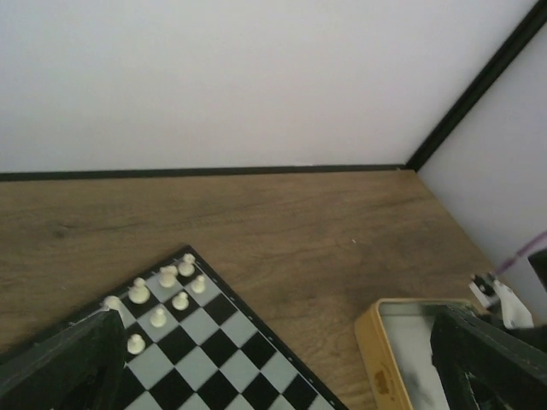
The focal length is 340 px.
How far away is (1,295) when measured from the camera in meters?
0.34

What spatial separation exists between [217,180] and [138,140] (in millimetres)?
137

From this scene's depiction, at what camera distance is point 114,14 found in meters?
0.36

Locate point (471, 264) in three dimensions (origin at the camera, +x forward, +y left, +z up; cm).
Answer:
(64.4, -37.7, -10.9)

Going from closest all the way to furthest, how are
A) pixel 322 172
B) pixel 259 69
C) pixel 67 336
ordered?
pixel 67 336 → pixel 259 69 → pixel 322 172

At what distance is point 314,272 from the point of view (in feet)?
1.64

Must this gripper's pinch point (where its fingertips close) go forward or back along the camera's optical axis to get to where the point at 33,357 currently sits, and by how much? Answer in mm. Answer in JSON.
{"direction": "back", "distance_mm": 30}

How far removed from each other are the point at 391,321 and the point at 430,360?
70mm

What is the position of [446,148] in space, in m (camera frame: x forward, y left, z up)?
(0.796, -0.406, 0.143)

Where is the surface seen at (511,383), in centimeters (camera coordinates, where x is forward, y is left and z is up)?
(6.3, -4.5, -3.4)

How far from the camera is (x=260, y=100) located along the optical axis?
533 mm

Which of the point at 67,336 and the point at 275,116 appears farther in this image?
the point at 275,116

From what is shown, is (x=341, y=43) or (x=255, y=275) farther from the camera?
(x=341, y=43)

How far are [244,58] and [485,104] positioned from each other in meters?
0.55

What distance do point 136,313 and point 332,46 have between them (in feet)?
1.50

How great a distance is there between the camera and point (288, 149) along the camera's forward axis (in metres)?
0.65

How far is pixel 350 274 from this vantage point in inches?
20.52

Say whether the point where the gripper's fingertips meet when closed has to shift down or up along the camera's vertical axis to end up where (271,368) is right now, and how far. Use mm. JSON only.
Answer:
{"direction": "down", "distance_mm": 142}

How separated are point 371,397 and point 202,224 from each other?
1.037 ft

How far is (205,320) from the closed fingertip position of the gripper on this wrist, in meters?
0.31

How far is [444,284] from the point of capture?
22.83 inches

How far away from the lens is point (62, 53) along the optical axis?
374mm

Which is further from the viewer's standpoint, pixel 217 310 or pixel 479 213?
pixel 479 213

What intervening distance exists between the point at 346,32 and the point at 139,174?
0.39 meters

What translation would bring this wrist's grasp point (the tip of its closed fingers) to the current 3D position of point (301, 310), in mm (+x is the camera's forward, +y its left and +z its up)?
(354, -32, -103)

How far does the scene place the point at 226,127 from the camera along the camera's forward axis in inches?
21.54

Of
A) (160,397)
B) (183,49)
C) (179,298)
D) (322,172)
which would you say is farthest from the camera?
(322,172)
